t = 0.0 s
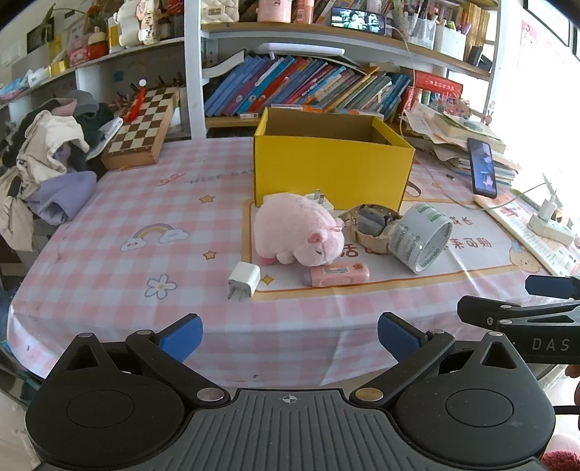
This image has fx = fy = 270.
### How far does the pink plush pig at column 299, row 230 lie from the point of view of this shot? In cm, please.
27.8 cm

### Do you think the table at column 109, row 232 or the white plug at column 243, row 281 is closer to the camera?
The white plug

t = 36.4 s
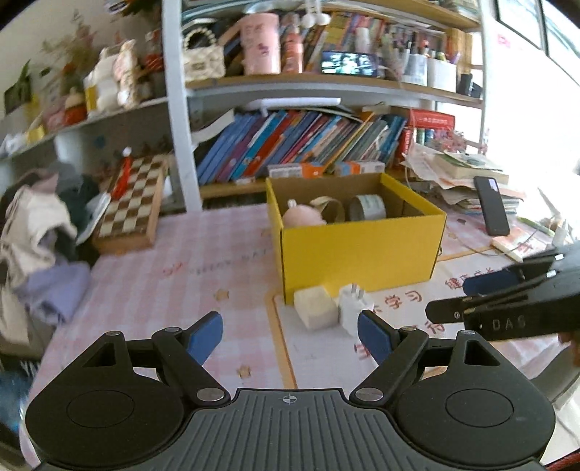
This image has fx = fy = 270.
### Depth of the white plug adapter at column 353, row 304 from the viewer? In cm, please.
29.7 cm

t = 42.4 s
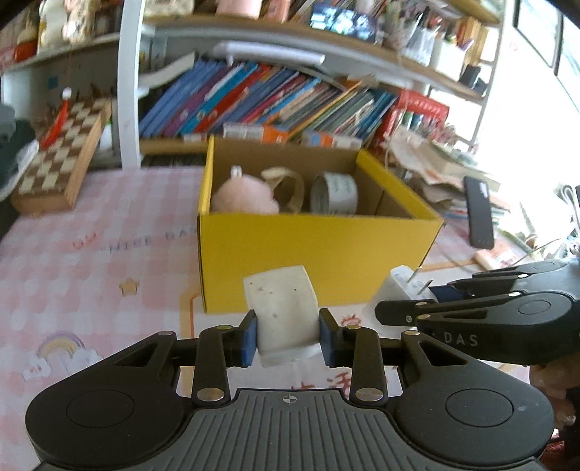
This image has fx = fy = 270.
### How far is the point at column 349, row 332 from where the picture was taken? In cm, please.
10.1 cm

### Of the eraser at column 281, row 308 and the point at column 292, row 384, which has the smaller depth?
The eraser at column 281, row 308

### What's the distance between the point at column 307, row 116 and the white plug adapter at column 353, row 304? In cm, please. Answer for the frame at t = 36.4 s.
57.2 cm

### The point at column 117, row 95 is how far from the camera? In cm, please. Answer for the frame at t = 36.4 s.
42.5 cm

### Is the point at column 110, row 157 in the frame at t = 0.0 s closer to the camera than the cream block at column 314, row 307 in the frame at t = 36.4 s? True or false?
False

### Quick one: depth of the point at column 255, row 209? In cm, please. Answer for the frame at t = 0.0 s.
41.6 cm

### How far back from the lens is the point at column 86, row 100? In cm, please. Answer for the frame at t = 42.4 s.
40.8 cm

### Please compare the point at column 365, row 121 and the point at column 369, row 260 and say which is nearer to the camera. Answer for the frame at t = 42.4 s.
The point at column 369, row 260

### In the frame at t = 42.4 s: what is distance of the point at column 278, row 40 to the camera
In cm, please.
49.9 cm

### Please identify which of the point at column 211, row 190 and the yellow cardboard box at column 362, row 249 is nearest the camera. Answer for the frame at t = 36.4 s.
The yellow cardboard box at column 362, row 249

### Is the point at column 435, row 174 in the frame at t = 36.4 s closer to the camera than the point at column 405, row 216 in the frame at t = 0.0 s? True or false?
False

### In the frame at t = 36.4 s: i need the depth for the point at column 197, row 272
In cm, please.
44.0 cm

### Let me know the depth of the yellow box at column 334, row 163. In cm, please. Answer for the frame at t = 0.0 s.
36.7 cm

